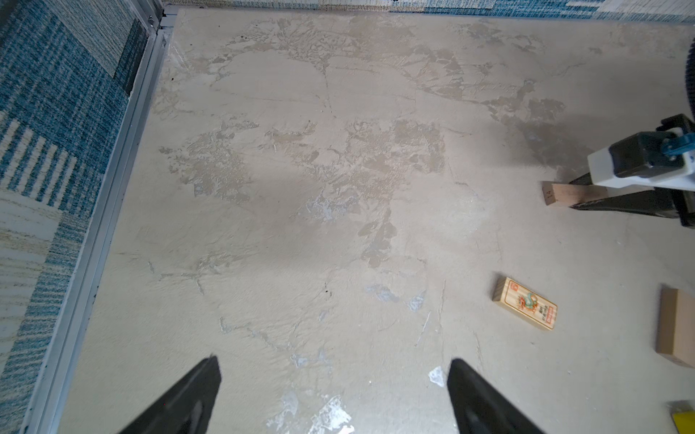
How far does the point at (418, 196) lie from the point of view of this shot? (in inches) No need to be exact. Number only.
13
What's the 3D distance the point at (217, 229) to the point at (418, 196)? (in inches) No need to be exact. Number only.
10
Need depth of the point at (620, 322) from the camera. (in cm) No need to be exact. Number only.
28
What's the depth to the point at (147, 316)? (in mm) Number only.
266
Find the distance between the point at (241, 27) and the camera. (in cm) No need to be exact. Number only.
42
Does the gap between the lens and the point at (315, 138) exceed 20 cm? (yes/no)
yes
